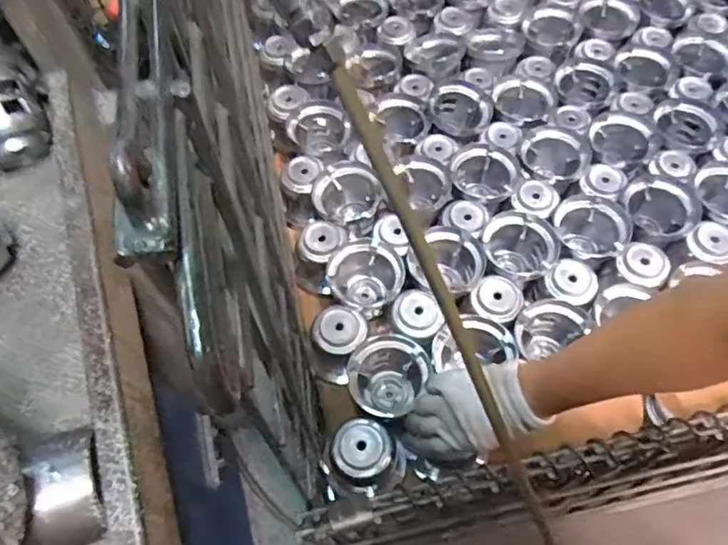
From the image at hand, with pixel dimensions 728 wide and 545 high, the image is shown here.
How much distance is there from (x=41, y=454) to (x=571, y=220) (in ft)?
2.101

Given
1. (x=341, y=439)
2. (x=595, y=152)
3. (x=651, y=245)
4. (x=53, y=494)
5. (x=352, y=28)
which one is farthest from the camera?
(x=352, y=28)

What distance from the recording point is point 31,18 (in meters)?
0.458

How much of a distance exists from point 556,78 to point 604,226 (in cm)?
24.4

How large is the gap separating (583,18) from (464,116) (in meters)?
0.237

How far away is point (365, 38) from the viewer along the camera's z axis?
2.860 ft

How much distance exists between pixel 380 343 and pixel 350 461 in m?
0.132

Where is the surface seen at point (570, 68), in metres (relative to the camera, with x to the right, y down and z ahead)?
(0.301, -0.296, 0.812)

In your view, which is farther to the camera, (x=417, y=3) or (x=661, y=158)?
(x=417, y=3)

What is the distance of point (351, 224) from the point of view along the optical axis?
717mm

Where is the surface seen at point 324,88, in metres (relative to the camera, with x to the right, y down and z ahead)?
(-0.058, -0.269, 0.818)

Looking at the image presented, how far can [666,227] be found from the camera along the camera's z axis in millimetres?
719

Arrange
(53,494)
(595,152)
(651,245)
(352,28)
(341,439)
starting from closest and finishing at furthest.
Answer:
(53,494) < (341,439) < (651,245) < (595,152) < (352,28)

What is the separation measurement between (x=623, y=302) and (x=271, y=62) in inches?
23.59

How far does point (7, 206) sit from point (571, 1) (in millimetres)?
825

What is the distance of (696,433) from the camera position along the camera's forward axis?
1.562 ft

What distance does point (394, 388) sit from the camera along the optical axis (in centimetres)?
67.0

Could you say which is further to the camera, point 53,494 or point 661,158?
point 661,158

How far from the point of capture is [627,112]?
30.53 inches

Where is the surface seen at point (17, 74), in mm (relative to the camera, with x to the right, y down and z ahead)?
(-305, -174, 492)

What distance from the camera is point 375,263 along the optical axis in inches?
27.12

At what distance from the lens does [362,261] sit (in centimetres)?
71.3

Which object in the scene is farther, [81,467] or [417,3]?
[417,3]
